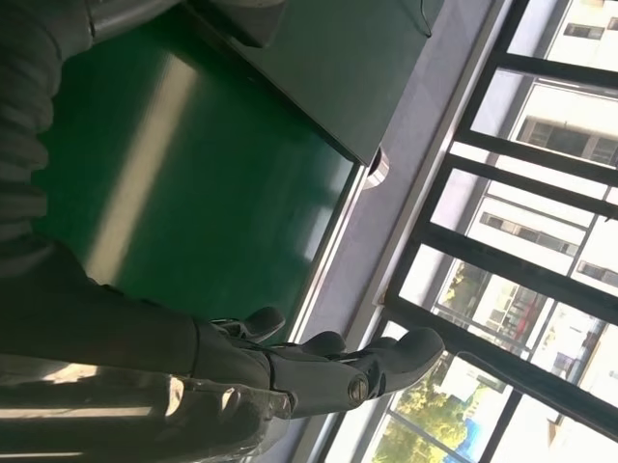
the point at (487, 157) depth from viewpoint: 2.2 m
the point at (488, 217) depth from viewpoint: 2.2 m
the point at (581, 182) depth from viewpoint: 2.0 m
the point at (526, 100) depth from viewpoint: 2.2 m
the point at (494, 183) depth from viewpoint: 2.1 m
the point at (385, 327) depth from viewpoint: 2.1 m
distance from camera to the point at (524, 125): 2.2 m
